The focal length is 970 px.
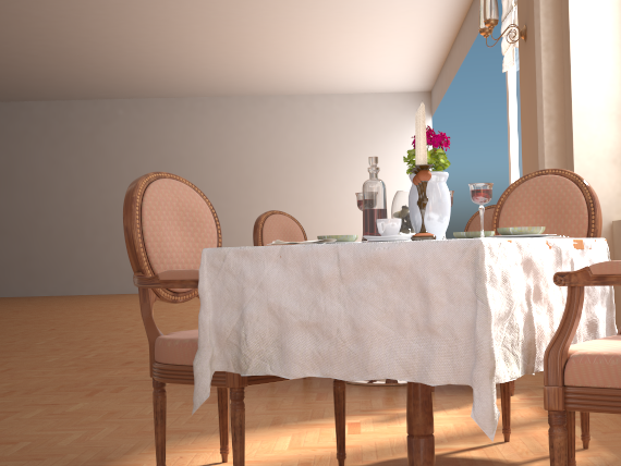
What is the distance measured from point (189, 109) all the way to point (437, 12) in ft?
26.1

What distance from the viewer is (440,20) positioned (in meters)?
13.8

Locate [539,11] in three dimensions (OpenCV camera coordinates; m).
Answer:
(1.30, -1.26, 5.40)

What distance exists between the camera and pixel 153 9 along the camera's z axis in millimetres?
12994

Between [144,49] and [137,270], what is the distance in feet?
42.9

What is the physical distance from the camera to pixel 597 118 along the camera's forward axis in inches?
204

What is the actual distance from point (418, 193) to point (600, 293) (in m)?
0.59

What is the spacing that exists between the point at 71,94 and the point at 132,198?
1724 centimetres

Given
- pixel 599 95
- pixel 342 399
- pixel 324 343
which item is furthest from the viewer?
pixel 599 95

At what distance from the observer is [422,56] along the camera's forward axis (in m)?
16.3

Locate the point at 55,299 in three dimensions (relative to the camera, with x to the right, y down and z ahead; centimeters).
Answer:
(-461, 121, 1779)

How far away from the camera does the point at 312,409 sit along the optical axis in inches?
162

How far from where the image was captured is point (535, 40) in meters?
5.43

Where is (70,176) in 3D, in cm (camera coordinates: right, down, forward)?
(-490, -115, 2011)

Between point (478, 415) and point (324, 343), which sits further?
point (324, 343)

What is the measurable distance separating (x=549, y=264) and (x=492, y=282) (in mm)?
310

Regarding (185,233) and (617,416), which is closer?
(185,233)

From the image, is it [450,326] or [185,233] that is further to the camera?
[185,233]

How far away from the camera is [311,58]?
1631 centimetres

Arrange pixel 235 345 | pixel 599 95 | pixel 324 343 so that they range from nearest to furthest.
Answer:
pixel 324 343
pixel 235 345
pixel 599 95

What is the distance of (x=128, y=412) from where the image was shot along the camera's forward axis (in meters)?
4.23

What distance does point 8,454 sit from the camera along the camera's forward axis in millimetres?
3378

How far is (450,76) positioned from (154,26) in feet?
16.2
